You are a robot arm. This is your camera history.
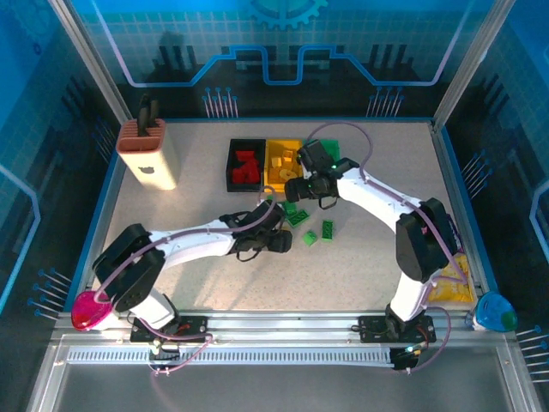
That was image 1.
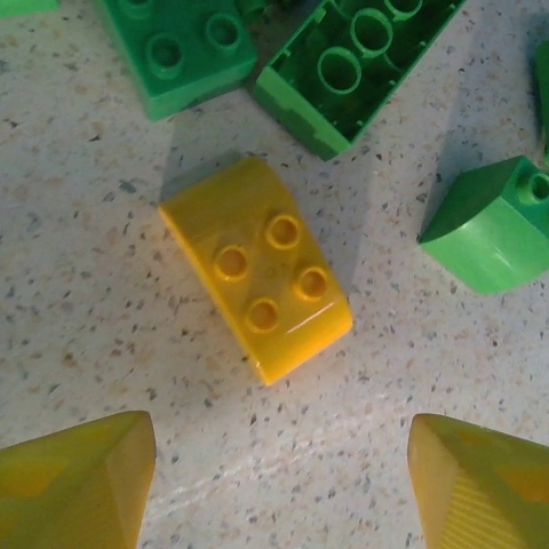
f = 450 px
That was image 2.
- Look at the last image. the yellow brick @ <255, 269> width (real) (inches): 1.3
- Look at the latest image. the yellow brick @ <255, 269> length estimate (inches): 2.3
